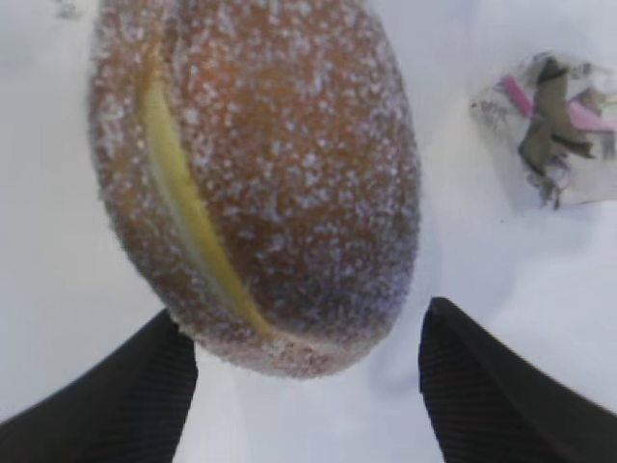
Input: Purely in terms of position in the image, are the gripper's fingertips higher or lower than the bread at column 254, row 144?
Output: lower
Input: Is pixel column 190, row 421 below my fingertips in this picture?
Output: yes
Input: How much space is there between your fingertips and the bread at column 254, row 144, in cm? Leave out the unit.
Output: 5.9
